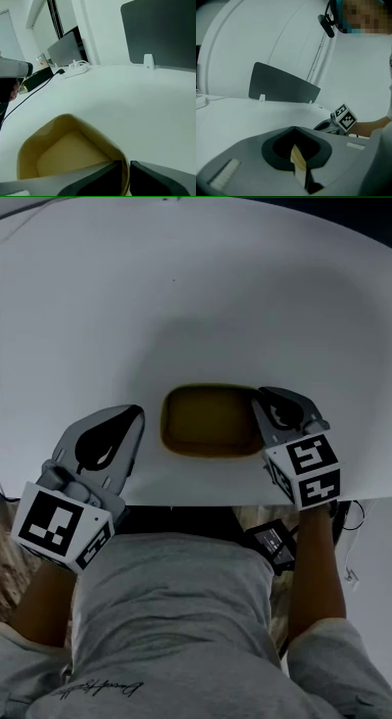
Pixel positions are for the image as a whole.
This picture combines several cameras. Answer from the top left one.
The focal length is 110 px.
In camera coordinates, pixel (141, 72) has a depth of 36.0 centimeters.
In camera coordinates, pixel (161, 34) has a depth of 27.2 centimeters.
Pixel (141, 72) and pixel (111, 75) are 11.7 centimeters apart.
The distance between the camera and pixel (126, 148) comes out to 14.1 centimeters.
Along the camera's viewing axis, pixel (152, 113) is 17.9 centimeters out.
